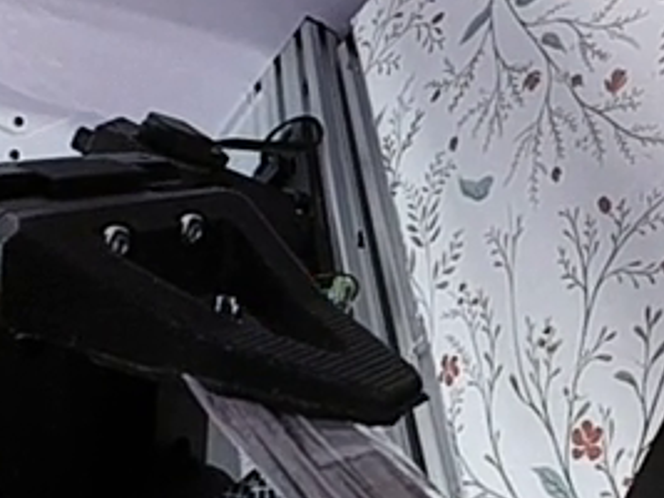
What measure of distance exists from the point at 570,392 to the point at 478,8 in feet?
0.800

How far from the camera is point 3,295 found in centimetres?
14.9

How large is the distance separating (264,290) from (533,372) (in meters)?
0.189

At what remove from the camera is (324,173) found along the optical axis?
0.541 meters

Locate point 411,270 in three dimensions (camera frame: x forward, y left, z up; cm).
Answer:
(43.1, -4.1, -1.1)

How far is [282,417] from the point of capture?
139 millimetres

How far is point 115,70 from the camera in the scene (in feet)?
2.304

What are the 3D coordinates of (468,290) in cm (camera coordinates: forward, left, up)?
(38.7, -6.3, -1.9)

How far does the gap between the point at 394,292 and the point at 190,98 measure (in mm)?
369

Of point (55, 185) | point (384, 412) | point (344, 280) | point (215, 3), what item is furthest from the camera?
point (215, 3)

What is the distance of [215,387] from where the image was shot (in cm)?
14.3

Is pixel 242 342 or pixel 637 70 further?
pixel 637 70

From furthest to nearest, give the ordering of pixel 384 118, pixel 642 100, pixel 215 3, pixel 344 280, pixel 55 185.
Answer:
pixel 215 3, pixel 384 118, pixel 344 280, pixel 642 100, pixel 55 185

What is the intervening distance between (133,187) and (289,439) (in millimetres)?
86

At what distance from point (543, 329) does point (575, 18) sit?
0.515 feet

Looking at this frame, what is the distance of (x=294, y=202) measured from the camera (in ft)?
1.729

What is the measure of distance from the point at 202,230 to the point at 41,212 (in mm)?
38

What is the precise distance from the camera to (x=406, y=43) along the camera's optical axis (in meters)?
0.520

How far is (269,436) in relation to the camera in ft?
0.435

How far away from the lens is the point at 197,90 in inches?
28.66

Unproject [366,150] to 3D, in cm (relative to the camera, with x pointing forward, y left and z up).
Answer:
(51.3, -2.1, 5.9)

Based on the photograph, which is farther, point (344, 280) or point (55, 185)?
point (344, 280)

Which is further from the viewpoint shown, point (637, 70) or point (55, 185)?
point (637, 70)
